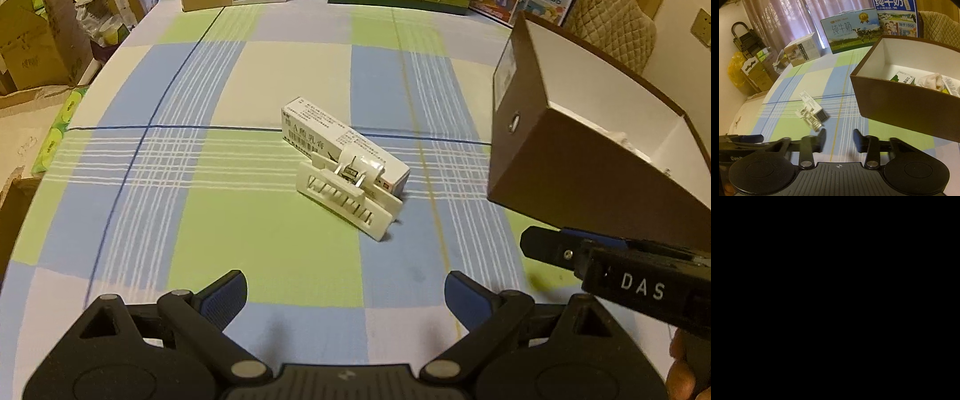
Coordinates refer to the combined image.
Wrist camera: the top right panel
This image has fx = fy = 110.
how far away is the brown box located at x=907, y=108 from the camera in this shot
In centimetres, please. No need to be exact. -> ~17 centimetres
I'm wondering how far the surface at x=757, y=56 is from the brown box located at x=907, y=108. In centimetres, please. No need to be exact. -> ~167 centimetres
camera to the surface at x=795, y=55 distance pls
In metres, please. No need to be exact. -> ~0.56 metres
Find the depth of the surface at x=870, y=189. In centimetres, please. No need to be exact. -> ~4 centimetres
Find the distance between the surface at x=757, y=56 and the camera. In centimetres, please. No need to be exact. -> ~112 centimetres
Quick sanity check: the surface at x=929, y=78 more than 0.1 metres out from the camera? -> Yep
